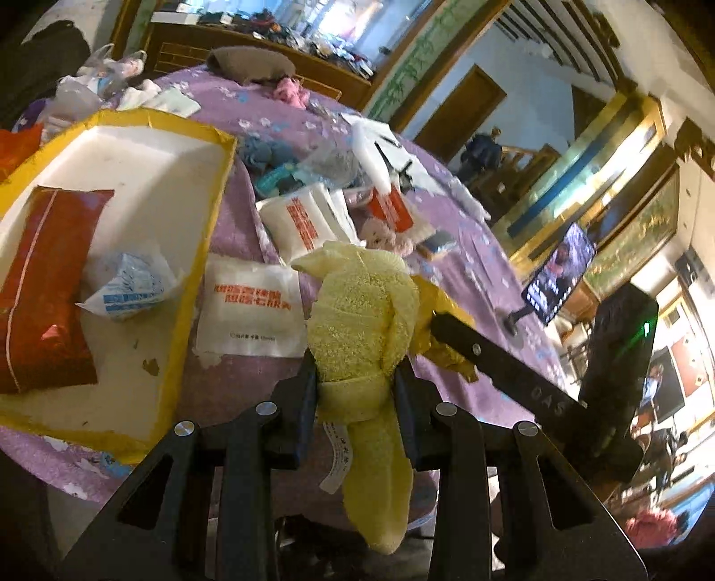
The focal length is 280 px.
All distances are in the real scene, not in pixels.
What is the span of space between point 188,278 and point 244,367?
6.6cm

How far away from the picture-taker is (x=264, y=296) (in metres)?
0.191

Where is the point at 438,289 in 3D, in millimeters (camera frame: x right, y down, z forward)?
(59, -2, 188)

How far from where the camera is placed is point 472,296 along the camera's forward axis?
1.232 feet

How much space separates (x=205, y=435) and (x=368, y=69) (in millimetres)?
1432

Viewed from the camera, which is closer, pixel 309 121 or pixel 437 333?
pixel 437 333

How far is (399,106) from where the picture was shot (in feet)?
4.127

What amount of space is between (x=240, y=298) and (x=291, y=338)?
45mm

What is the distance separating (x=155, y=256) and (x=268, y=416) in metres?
0.160

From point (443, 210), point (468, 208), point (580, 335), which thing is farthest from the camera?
point (580, 335)

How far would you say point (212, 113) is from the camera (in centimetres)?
31.8

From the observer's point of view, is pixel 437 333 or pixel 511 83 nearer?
pixel 437 333

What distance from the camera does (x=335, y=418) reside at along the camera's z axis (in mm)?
101

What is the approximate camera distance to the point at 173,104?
0.855 ft

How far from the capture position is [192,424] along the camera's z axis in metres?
0.065

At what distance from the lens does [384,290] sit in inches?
4.33

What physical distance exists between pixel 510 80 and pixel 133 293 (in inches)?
212.35

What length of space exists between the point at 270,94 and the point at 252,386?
621 millimetres

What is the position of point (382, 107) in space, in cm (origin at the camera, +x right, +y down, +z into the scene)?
(15.5, -101.1, 125.5)

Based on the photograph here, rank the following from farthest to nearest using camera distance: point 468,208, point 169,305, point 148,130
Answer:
1. point 468,208
2. point 148,130
3. point 169,305

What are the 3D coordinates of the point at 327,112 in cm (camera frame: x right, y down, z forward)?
(-6.0, -41.0, 52.9)

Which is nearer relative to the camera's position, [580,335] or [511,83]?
[580,335]

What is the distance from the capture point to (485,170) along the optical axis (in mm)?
2799
